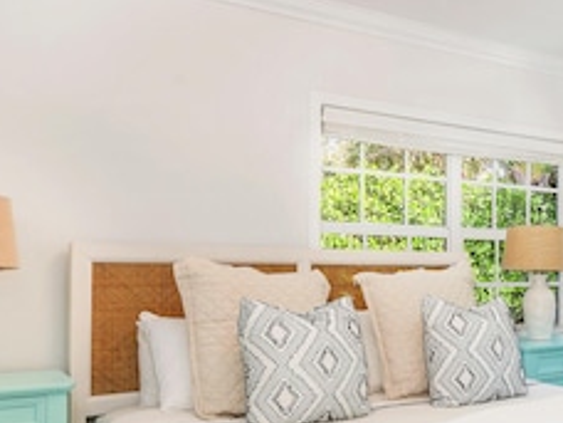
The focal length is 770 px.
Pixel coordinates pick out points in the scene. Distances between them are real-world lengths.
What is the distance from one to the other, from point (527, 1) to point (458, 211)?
3.95 feet

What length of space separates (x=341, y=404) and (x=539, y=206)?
2.51 m

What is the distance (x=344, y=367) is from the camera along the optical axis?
105 inches

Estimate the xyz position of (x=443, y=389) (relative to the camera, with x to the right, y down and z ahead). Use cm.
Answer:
(61, 68, 285)

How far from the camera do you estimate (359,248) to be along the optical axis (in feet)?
12.9

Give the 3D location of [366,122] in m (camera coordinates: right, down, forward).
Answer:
(0.44, -0.44, 3.92)

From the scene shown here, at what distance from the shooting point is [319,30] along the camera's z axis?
3.87 m

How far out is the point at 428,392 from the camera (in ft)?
9.80

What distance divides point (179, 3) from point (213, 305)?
4.57 feet

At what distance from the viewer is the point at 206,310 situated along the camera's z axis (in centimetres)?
292

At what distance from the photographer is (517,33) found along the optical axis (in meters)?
4.07

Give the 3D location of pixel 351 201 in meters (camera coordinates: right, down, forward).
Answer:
(0.37, -0.05, 3.96)

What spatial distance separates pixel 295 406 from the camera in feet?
8.36

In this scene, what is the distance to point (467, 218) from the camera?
14.2ft

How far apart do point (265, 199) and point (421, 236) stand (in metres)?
0.95

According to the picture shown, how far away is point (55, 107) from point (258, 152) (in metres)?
0.83

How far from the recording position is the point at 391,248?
4024 millimetres

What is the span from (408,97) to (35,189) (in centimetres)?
183
